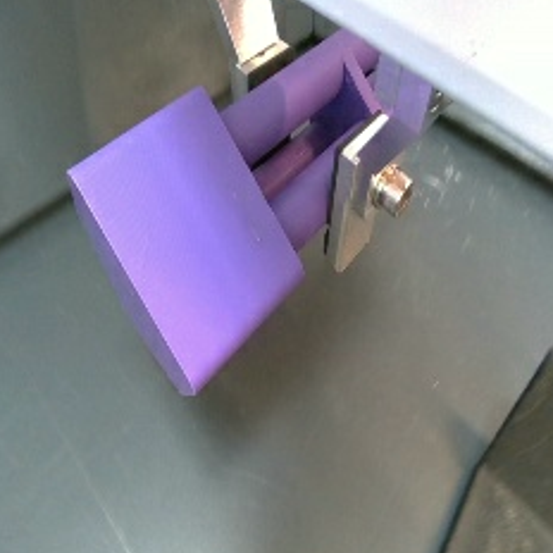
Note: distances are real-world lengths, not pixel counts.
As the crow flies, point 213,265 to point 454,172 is 184 millimeters.
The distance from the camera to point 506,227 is 208 millimeters.
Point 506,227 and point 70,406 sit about 228 millimeters from each other.
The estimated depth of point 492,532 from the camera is 126 millimeters.
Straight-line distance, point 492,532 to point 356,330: 75 millimeters.
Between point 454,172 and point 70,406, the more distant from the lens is point 454,172.
